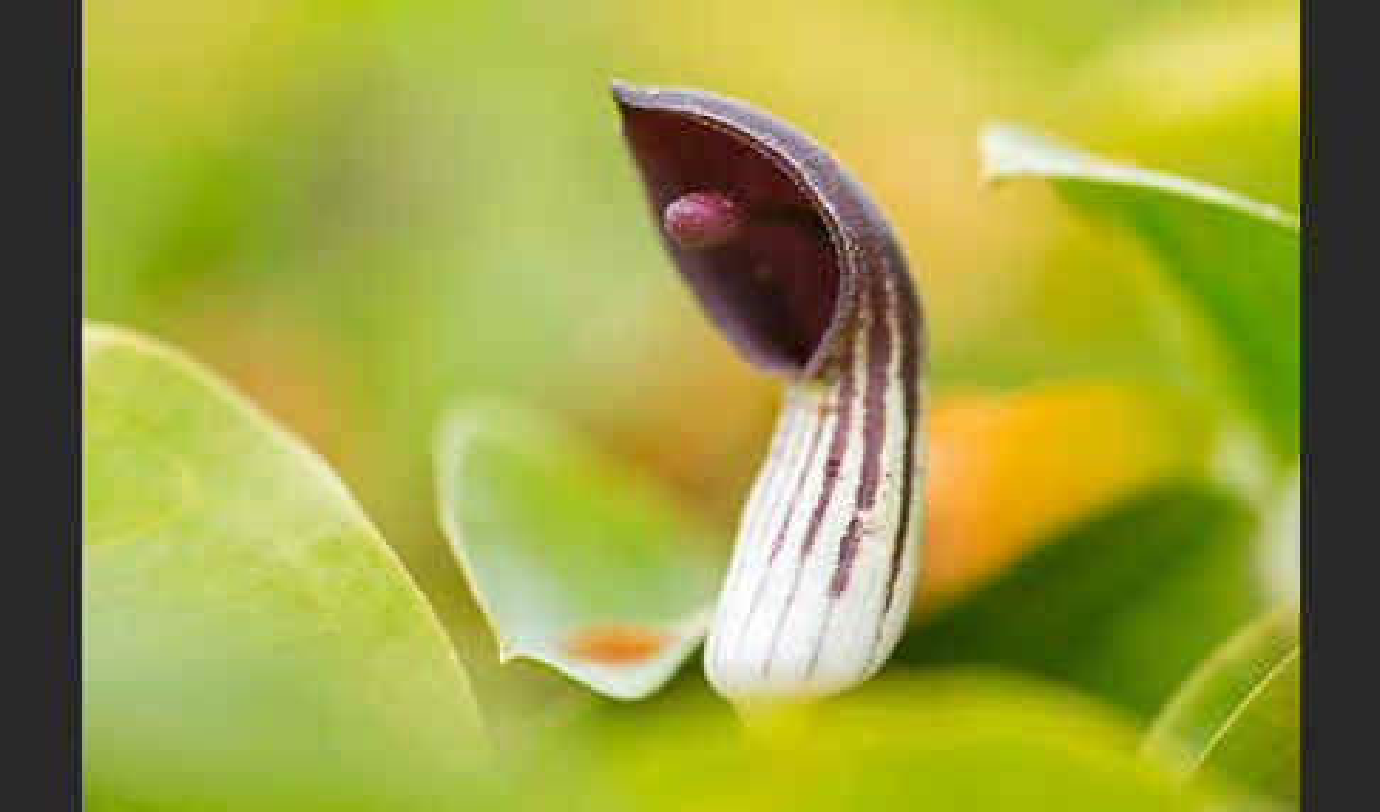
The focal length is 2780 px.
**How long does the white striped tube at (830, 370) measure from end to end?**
3.7 cm.

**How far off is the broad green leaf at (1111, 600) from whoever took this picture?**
21.3 cm.

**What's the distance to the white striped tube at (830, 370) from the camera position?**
18.0 cm.

